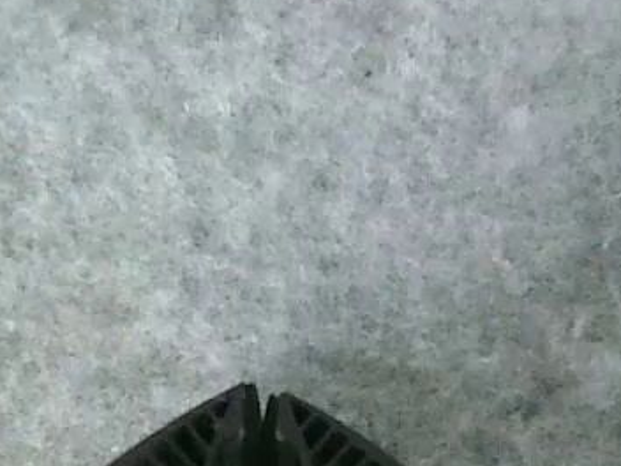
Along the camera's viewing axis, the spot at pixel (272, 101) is 14.4 centimeters out.
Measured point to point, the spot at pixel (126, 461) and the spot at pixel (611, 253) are 9.3 centimeters apart.
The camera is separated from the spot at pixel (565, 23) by 15.1 centimeters.
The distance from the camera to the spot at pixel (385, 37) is 14.8 centimeters.
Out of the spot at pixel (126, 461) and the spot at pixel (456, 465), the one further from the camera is the spot at pixel (456, 465).
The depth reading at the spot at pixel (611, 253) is 14.5 centimeters.
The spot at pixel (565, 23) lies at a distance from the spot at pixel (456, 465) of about 8.3 centimeters.
